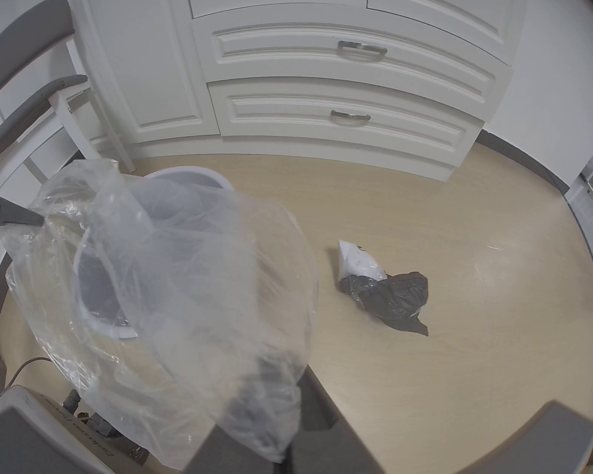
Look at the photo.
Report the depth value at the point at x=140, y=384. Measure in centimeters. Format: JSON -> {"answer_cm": 23.9}
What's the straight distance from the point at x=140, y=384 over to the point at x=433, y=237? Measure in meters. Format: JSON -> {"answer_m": 0.761}
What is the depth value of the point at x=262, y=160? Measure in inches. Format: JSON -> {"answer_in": 25.1}
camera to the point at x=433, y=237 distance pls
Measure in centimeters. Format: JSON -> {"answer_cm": 48.3}
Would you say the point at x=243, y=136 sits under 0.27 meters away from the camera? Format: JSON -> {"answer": false}
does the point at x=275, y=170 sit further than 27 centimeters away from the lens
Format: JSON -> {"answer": true}
